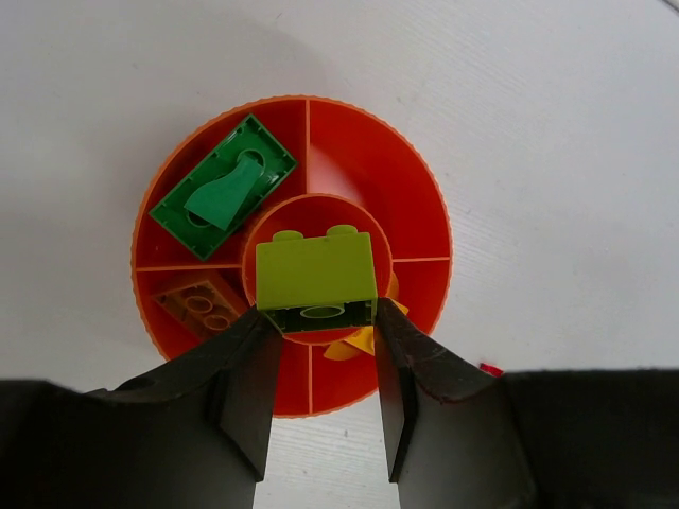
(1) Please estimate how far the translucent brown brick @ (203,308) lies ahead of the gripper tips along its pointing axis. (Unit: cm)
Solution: 2.2 cm from the fingertips.
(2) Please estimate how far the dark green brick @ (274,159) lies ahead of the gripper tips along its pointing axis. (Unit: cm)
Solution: 7.7 cm from the fingertips.
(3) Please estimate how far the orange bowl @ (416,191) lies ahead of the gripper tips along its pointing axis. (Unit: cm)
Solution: 8.0 cm from the fingertips.
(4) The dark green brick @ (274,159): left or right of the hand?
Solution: The answer is left.
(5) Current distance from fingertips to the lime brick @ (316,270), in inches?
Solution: Around 1.0 in, I'd say.
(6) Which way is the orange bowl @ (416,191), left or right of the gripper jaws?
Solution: Right, judging by the image.
